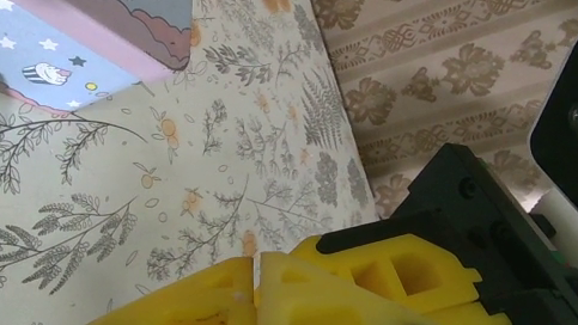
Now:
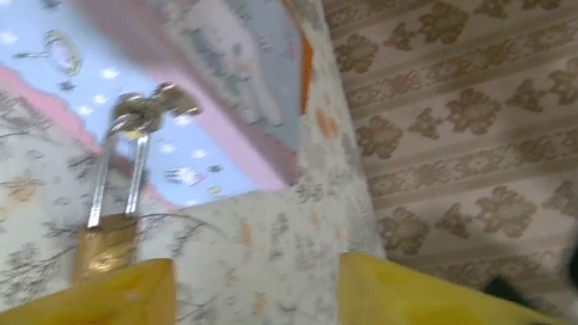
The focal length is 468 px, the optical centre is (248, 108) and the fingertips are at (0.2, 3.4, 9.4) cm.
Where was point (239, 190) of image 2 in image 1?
[120, 83]
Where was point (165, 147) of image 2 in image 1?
[3, 41]
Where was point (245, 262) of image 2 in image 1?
[171, 159]
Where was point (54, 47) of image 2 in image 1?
out of view
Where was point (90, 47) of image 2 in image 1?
out of view
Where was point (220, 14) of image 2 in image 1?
out of view
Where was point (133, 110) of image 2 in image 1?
out of view
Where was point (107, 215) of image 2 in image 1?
out of view
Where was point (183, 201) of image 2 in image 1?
[65, 103]
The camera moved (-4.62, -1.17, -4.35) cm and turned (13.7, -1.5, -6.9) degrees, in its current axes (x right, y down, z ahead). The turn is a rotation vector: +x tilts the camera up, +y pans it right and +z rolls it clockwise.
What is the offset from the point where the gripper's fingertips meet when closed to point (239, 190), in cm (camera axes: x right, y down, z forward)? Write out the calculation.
In image 1: (120, 83)
Lens distortion: small
Corrected for the turn = (120, 83) rotated by (-13.7, 1.5, 6.9) degrees = (129, 181)
Disparity in x = 129 - 239 = -110 px
Pixels from centre = 129 - 248 = -119 px
Depth = (focal length * move right - pixels from centre * move ahead) / disparity = (468 * (-4.62) - (-119) * (-4.35)) / (-110) = (-2162.16 - 517.65) / (-110) = -2679.81 / (-110) = 24.4 cm
Right of the camera = (x - centre x) * depth / focal length = (239 - 248) * 24.4 / 468 = -0.5 cm
Down from the camera = (y - centre y) * depth / focal length = (190 - 108) * 24.4 / 468 = 4.3 cm
From the fingertips = (right, down, depth) - fingertips = (-0.5, 4.3, 24.4) - (0.2, 3.4, 9.4) = (-0.7, 0.9, 15.0) cm
If I closed now, would that point be between the fingertips? no
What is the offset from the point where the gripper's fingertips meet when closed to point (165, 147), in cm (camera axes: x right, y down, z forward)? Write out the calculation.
In image 1: (3, 41)
Lens distortion: small
Corrected for the turn = (3, 41) rotated by (-13.7, 1.5, 6.9) degrees = (24, 126)
Disparity in x = 24 - 165 = -141 px
Pixels from centre = 24 - 248 = -224 px
Depth = (focal length * move right - pixels from centre * move ahead) / disparity = (468 * (-4.62) - (-224) * (-4.35)) / (-141) = (-2162.16 - 974.4) / (-141) = -3136.56 / (-141) = 22.2 cm
Right of the camera = (x - centre x) * depth / focal length = (165 - 248) * 22.2 / 468 = -3.9 cm
Down from the camera = (y - centre y) * depth / focal length = (147 - 108) * 22.2 / 468 = 1.8 cm
From the fingertips = (right, down, depth) - fingertips = (-3.9, 1.8, 22.2) - (0.2, 3.4, 9.4) = (-4.1, -1.6, 12.8) cm
If I closed now, would that point be between the fingertips? no
